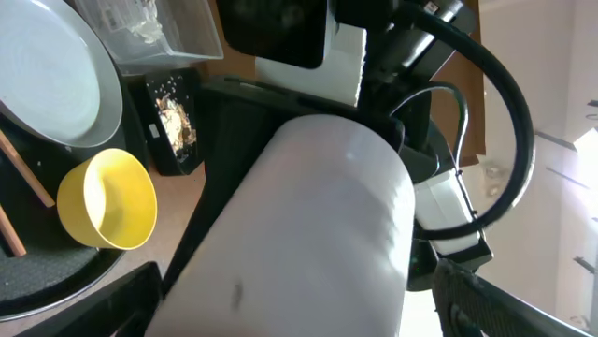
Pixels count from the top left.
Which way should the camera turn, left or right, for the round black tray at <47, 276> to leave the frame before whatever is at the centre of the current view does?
Right.
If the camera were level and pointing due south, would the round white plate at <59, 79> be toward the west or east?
East.
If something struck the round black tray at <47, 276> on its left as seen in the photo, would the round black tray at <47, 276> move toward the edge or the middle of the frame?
The middle.
